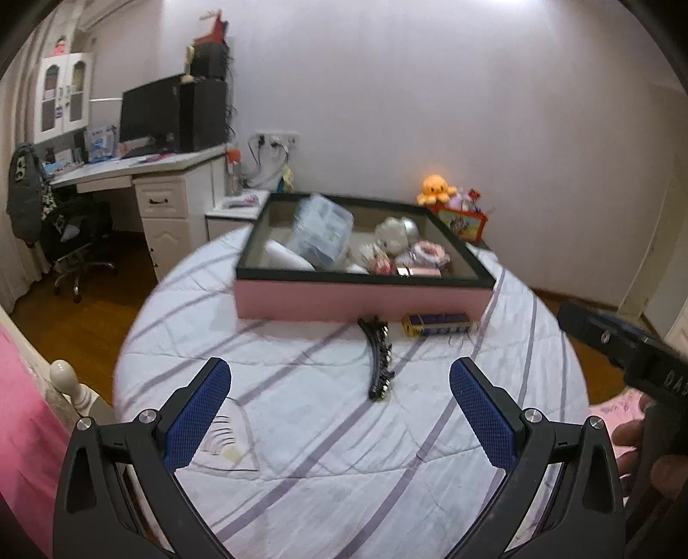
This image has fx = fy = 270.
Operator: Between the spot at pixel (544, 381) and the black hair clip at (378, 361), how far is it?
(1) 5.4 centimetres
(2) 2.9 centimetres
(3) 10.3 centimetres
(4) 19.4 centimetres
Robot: (4)
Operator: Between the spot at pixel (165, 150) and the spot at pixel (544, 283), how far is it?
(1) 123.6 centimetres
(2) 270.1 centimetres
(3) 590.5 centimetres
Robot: (2)
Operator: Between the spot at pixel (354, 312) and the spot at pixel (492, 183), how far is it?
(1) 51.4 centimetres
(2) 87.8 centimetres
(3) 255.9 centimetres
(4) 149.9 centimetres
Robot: (4)
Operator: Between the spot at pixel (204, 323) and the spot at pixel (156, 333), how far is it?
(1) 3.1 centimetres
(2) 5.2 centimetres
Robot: (2)
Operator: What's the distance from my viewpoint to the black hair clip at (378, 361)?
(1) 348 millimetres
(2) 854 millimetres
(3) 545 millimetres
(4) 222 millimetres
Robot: (4)
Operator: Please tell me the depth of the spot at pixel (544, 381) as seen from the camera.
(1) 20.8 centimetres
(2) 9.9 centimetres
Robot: (1)
